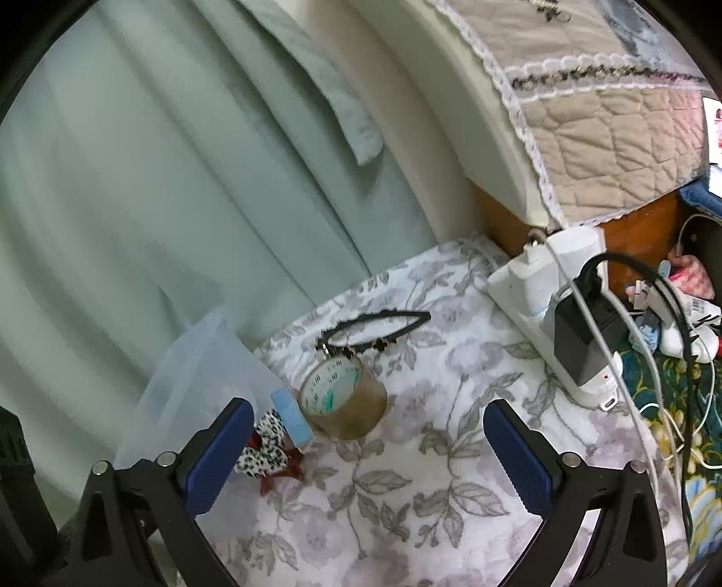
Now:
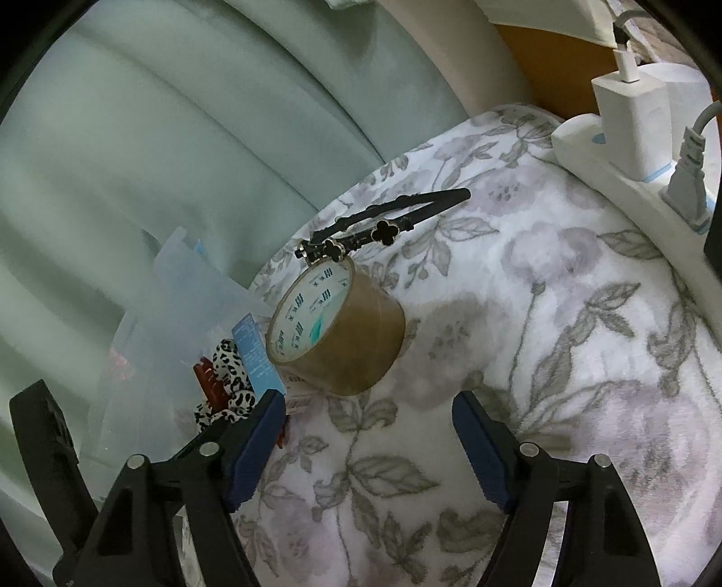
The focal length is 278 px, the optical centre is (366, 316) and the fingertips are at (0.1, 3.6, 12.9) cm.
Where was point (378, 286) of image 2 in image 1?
[370, 372]
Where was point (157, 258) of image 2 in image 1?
[193, 327]
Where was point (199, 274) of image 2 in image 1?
[232, 347]
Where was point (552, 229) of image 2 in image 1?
[477, 343]
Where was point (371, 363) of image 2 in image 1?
[367, 419]
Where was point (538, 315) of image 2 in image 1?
[463, 392]
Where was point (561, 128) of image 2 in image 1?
[492, 276]
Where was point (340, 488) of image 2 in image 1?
[349, 495]
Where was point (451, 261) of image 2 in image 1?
[416, 360]
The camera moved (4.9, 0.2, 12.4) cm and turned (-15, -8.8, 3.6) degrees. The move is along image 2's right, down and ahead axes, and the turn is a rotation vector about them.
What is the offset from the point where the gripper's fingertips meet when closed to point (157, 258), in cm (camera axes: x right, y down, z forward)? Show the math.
Match in image 1: (193, 327)
Lens distortion: too large to triangulate
Depth by eye ~ 21.4 cm
Right of the camera ~ -20.7 cm
Down from the camera ~ -5.9 cm
From the fingertips = (right, down, depth) - fingertips = (-20.7, -5.9, 21.4) - (0.1, 3.6, 12.9) = (-20.8, -9.5, 8.5) cm
Between the fingers? no
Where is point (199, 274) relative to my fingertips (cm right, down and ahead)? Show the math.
Match in image 1: (232, 347)
Lens distortion: too large to triangulate
Depth by eye ~ 25.6 cm
Right of the camera ~ -17.9 cm
Down from the camera ~ -4.6 cm
From the fingertips = (right, down, depth) - fingertips = (-17.9, -4.6, 25.6) - (0.1, 3.6, 12.9) = (-18.0, -8.2, 12.7) cm
Between the fingers? no
